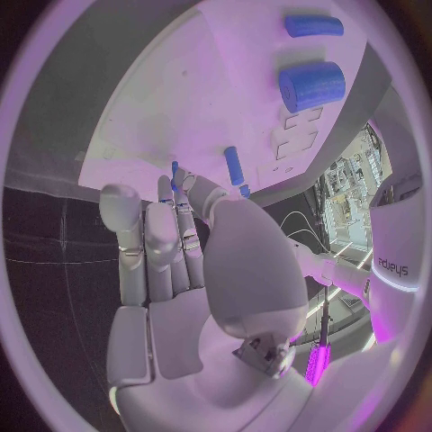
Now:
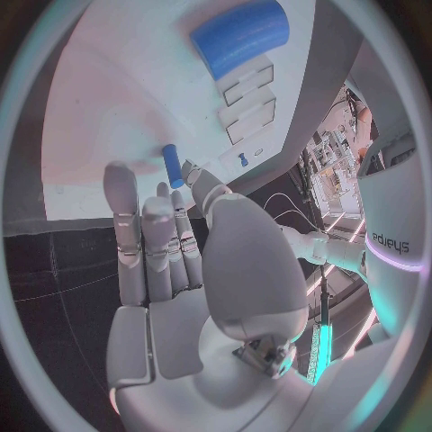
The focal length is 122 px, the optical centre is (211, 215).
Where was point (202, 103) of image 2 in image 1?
[265, 121]
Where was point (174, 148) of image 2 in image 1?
[235, 150]
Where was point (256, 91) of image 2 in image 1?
[306, 123]
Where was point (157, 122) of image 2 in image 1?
[228, 124]
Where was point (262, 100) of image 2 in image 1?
[308, 131]
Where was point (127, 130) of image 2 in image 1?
[203, 120]
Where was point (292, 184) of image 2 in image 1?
[307, 205]
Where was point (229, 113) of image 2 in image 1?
[283, 135]
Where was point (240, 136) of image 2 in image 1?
[284, 154]
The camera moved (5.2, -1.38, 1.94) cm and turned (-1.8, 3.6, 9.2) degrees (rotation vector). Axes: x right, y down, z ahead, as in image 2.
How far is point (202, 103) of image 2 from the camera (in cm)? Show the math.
In image 1: (265, 121)
Lens distortion: too large to triangulate
Estimated depth ≈ 10.4 cm
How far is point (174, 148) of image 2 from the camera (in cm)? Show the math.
In image 1: (235, 150)
Lens distortion: too large to triangulate
Estimated depth ≈ 12.5 cm
